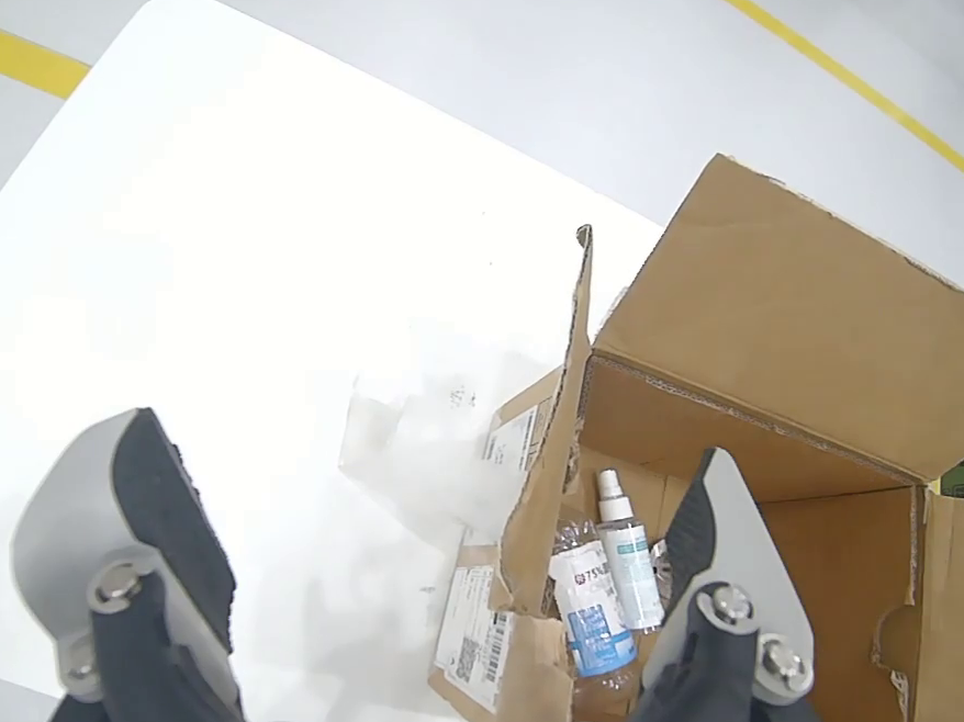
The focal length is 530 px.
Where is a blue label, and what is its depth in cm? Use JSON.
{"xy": [598, 653], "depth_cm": 37.8}
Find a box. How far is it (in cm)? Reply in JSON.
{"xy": [769, 331], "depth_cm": 30.9}
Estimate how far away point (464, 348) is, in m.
0.48
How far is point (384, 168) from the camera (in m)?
0.49
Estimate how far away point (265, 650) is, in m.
0.38
